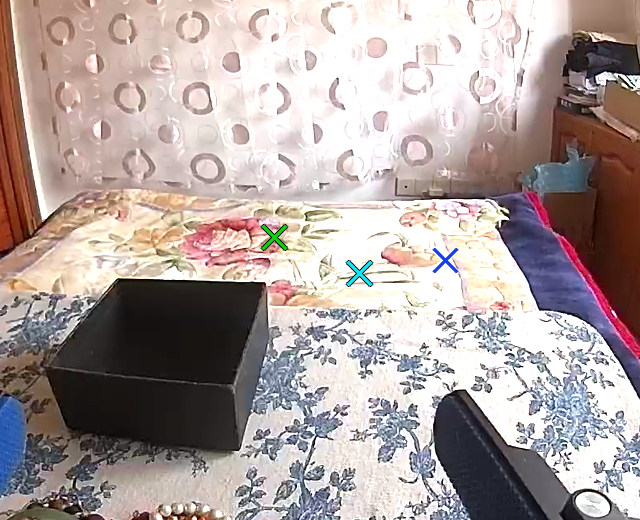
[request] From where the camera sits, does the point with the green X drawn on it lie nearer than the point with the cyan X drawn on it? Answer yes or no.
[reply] no
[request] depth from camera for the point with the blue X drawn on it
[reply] ~120.7 cm
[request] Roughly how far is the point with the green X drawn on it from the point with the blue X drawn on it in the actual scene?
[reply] ~45.0 cm
